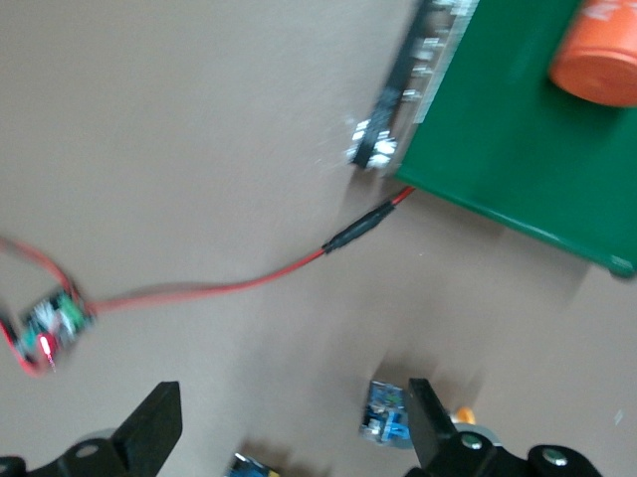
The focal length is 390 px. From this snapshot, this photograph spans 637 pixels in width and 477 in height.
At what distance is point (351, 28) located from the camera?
0.864 feet

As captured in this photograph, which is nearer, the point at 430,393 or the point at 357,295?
the point at 430,393

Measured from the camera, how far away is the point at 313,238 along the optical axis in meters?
0.29

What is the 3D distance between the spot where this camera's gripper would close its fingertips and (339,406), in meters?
0.16

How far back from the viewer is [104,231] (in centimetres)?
29.0

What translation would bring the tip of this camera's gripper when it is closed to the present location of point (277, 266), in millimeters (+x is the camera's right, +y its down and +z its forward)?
(-23, -44, 127)

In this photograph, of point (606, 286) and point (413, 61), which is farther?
point (606, 286)

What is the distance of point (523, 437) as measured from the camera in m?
0.31

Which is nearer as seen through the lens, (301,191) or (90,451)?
(90,451)

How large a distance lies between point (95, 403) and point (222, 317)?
5.20 inches

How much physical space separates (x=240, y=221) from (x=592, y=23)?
0.766 feet

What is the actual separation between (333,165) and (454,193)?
9.5cm

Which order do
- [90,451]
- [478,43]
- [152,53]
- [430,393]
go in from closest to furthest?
1. [90,451]
2. [430,393]
3. [478,43]
4. [152,53]

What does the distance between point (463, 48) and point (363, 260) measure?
0.15 m

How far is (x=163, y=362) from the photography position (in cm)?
30.6

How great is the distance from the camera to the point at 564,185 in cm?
21.0

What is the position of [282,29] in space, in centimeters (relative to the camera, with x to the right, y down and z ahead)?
(-2.7, -14.8, 26.4)

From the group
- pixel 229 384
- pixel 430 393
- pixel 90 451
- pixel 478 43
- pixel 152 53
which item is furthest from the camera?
pixel 229 384

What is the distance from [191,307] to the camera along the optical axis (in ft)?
0.98

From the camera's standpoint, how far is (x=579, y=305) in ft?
0.95

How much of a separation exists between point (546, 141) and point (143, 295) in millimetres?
291

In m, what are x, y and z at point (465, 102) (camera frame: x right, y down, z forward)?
(0.076, -0.075, 0.204)

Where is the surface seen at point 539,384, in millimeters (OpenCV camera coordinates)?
(171, 111, 300)

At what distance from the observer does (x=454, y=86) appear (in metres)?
0.20

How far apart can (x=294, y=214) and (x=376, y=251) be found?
0.07 m

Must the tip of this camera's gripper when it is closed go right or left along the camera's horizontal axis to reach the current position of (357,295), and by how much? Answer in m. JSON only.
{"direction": "right", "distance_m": 0.038}

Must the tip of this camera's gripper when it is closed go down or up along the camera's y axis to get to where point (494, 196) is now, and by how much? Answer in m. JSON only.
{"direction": "up", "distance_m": 0.088}
